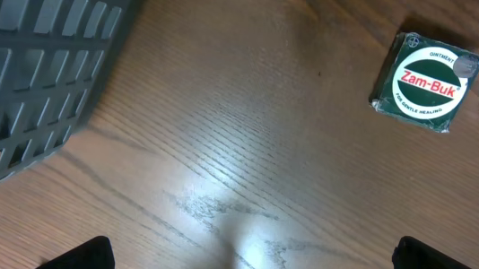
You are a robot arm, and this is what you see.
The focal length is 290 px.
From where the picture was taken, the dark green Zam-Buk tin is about nine inches away.
